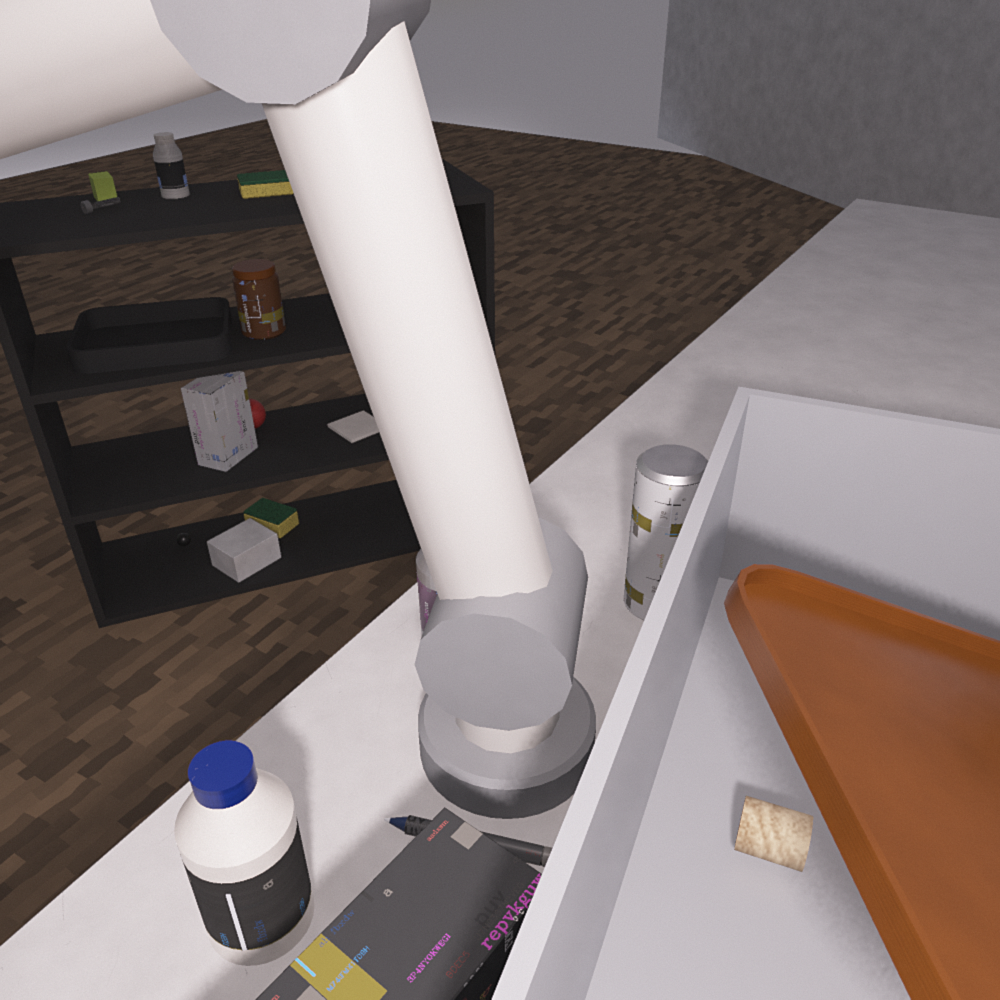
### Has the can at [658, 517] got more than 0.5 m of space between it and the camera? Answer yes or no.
Yes

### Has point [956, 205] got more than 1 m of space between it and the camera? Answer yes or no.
Yes

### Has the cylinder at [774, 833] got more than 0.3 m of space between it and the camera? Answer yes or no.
Yes

